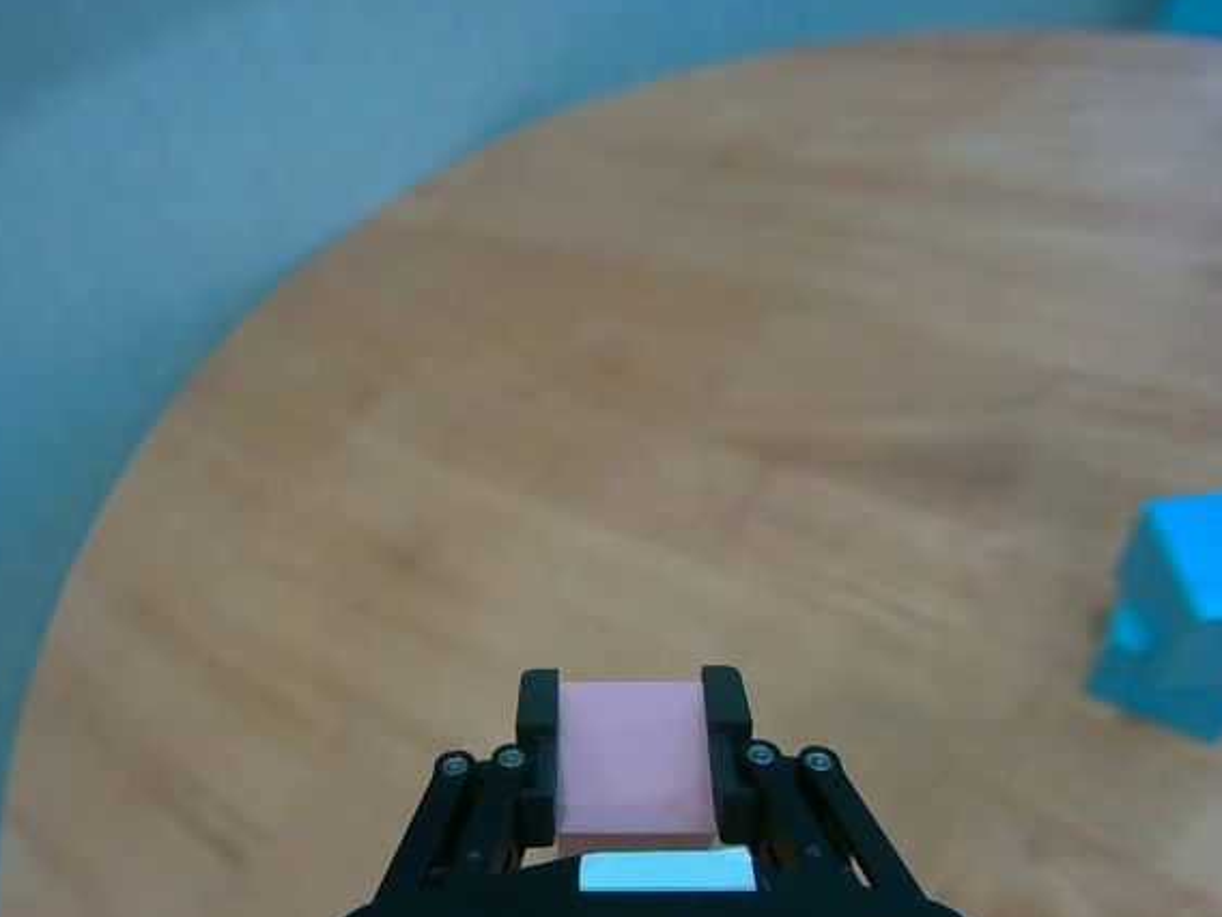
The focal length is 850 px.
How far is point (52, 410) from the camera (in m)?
0.399
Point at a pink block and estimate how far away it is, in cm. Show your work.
Pixel: (633, 739)
Endpoints: (560, 768), (708, 768)
Span in pixels = 708 - 560 = 148 px
Physical span ~ 2.7 cm
Depth = focal length * physical span / span in pixels = 850 * 2.7 / 148 = 15.5 cm
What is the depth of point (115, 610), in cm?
31.4
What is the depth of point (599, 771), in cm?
15.6
